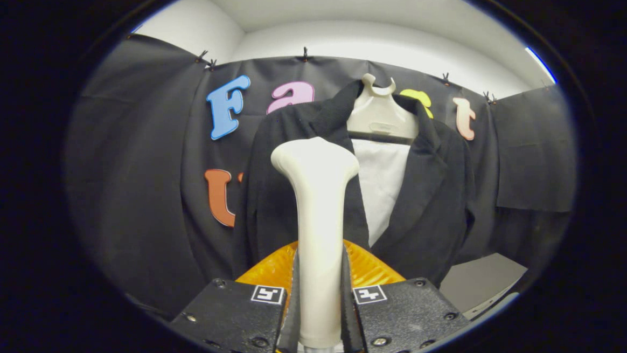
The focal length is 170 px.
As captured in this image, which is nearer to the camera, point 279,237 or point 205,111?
point 279,237

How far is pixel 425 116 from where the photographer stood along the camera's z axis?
21.8 centimetres

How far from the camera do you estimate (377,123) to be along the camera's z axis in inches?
8.83

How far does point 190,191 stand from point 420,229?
768 mm

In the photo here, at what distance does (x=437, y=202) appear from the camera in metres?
0.20

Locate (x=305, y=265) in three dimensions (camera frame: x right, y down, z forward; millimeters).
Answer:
(-6, 66, 97)

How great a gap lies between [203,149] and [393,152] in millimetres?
708

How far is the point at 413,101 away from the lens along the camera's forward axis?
238 mm

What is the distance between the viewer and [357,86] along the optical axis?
234 mm

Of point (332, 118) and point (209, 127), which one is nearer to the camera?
point (332, 118)

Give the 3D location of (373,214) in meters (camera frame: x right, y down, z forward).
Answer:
(0.072, 0.053, 0.199)

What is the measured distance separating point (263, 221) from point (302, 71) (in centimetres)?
72.8

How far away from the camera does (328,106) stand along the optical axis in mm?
219

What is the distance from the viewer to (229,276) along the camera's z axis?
619mm

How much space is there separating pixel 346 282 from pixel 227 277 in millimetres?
853

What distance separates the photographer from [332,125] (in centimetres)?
21.2

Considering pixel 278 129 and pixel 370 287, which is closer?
pixel 370 287

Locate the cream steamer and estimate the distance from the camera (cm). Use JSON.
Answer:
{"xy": [318, 218], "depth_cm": 11.2}
